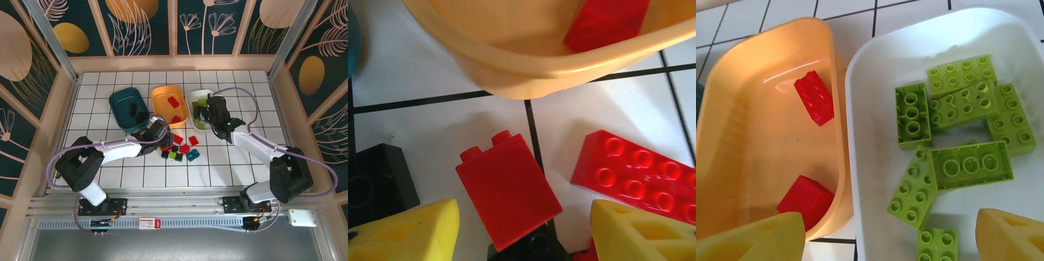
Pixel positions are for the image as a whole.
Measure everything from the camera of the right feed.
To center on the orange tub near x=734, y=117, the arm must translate left.
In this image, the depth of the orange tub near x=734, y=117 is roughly 324 mm.
